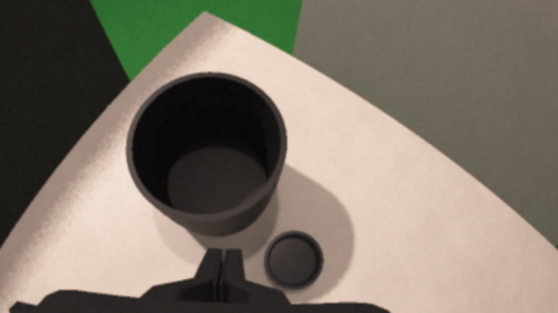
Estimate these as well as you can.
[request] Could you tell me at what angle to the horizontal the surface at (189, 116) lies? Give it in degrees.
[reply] 88
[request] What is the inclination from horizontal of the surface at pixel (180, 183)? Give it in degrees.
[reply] 0
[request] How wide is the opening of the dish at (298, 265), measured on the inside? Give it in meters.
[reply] 0.05
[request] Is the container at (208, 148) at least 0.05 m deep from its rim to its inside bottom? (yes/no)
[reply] Yes.
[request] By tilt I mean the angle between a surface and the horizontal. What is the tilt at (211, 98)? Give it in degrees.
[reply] 89
